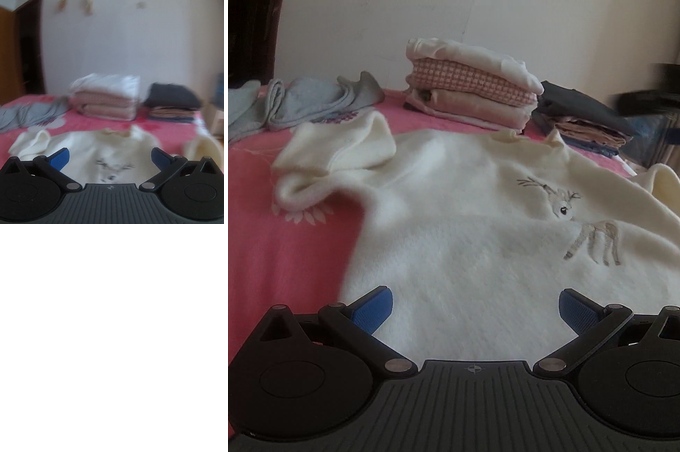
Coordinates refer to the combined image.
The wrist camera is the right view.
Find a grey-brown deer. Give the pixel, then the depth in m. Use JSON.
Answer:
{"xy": [585, 226], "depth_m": 0.300}

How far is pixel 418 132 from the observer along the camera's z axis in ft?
1.185

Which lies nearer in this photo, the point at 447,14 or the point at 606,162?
the point at 606,162

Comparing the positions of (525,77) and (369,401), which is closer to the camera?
(369,401)

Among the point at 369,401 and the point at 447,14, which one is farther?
the point at 447,14

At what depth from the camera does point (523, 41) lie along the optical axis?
113.0 cm

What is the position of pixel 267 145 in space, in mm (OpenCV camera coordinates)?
(-287, -122, 309)

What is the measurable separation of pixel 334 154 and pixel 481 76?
1.233 ft

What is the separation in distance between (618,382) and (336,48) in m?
1.715

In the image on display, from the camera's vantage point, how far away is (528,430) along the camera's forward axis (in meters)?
0.039

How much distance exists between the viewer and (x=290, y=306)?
15.4cm

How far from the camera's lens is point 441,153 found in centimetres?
35.6

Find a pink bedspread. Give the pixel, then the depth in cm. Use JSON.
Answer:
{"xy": [258, 215], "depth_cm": 20.7}

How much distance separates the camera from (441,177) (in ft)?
1.031

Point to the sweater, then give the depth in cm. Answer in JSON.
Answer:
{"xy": [460, 215], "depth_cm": 26.5}

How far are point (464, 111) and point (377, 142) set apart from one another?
302mm

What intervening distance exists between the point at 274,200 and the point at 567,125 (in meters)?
0.615

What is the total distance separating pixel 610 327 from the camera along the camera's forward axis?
7.3 centimetres

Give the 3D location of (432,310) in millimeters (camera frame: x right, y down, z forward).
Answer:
(-16, 60, 179)

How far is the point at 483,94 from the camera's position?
50.3cm
